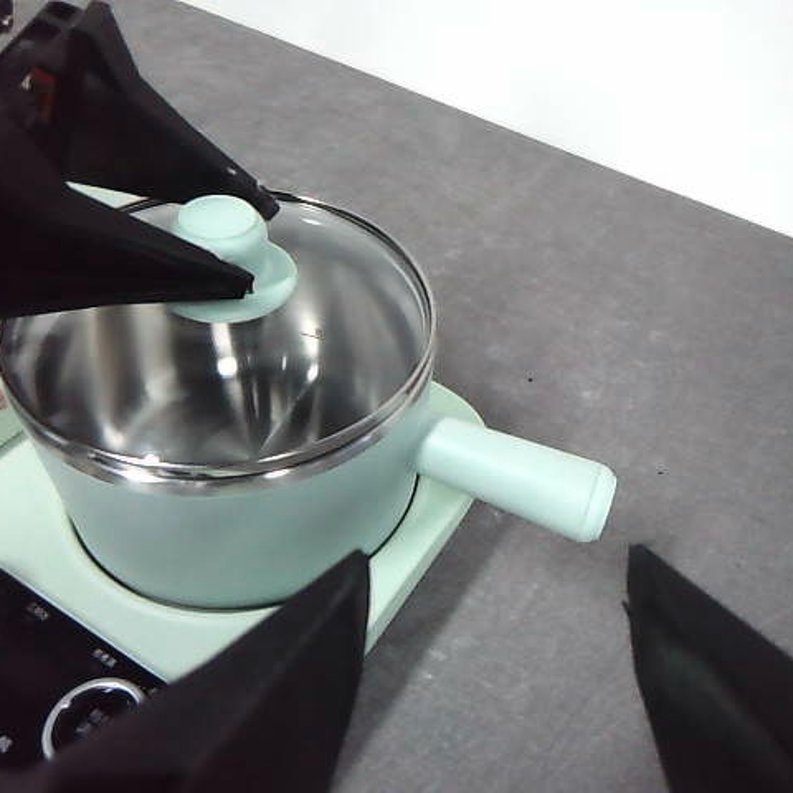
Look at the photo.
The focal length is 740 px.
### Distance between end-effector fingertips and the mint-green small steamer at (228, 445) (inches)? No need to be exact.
I estimate 6in.

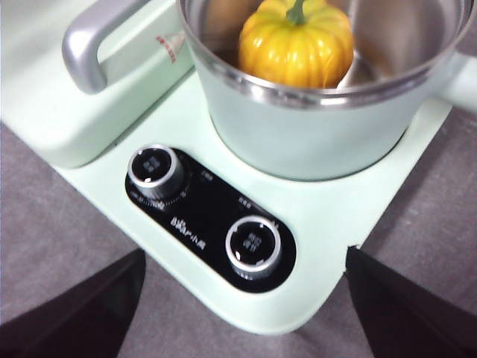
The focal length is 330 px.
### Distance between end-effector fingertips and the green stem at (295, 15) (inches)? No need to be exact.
I estimate 7in.

